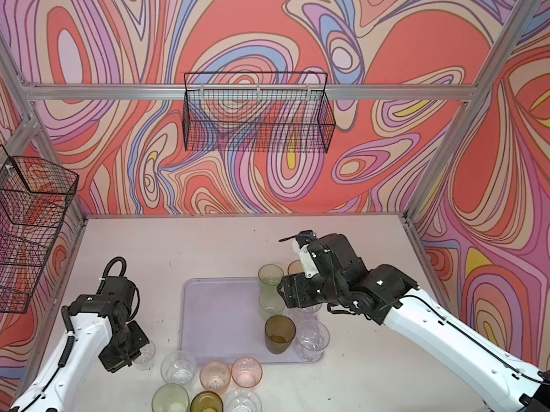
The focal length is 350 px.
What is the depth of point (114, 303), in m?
0.600
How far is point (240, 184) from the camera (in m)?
1.177
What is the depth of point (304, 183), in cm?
117.6
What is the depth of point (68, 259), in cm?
117.1
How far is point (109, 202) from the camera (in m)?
1.213
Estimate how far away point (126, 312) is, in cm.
64.4
